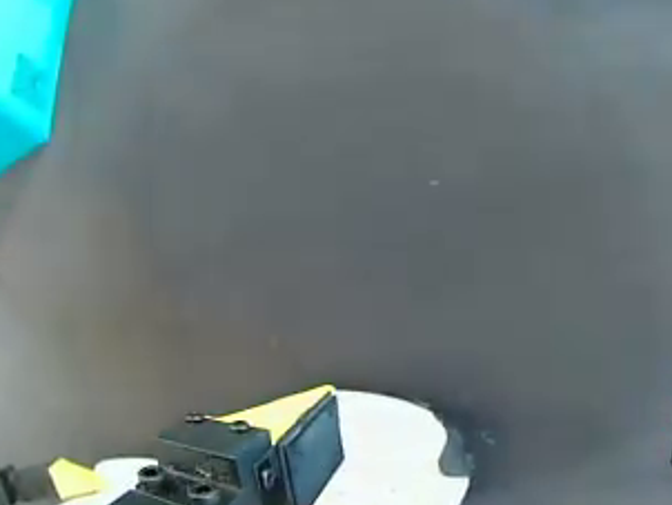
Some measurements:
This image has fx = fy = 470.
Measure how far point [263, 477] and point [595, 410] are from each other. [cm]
22.4 centimeters
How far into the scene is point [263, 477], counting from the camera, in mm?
82 millimeters
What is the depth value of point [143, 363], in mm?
309 millimeters
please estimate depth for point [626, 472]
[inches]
8.6 inches
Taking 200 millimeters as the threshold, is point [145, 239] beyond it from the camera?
yes
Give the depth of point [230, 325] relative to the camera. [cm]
29.4 centimeters
